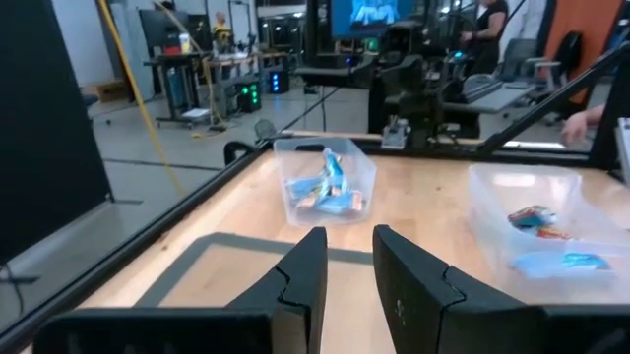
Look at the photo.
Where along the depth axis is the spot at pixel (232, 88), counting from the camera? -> 4.89 meters.
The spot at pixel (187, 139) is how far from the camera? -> 3.88 meters.
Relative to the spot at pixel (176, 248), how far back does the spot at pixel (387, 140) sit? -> 0.35 meters.
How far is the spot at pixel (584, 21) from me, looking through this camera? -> 3.81 meters.
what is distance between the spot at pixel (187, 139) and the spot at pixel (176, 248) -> 3.77 meters.
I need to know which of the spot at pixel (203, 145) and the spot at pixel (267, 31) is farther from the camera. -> The spot at pixel (267, 31).
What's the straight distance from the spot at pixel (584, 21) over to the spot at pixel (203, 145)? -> 4.78 meters.
